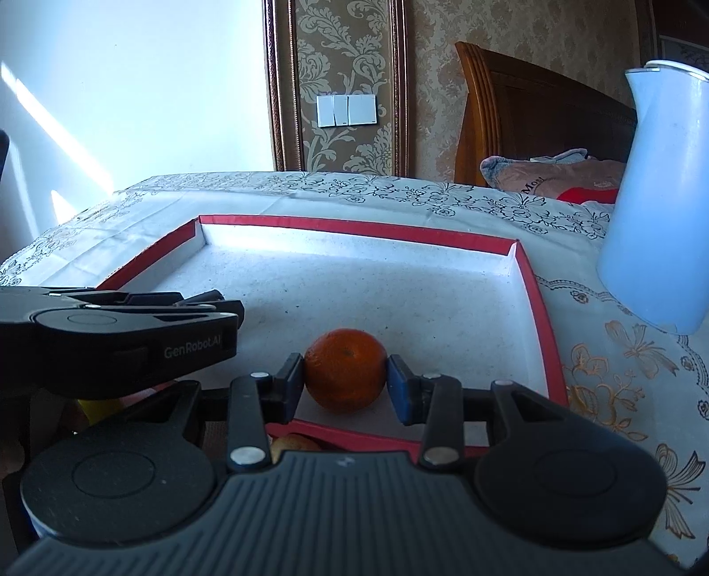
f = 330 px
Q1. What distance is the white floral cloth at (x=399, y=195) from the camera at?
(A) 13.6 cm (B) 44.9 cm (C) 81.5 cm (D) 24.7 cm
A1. (B)

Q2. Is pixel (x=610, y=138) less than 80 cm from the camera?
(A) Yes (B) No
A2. (B)

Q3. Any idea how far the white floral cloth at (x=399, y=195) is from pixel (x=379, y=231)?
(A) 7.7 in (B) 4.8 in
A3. (A)

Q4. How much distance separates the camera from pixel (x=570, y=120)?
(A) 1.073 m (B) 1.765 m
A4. (A)

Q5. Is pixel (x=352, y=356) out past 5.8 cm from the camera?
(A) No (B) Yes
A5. (B)

